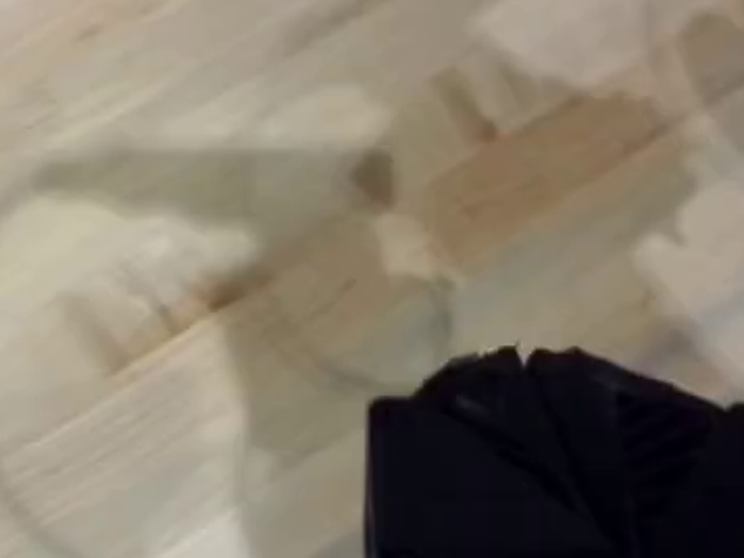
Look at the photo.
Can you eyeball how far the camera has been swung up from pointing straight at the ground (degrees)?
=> Approximately 12°.
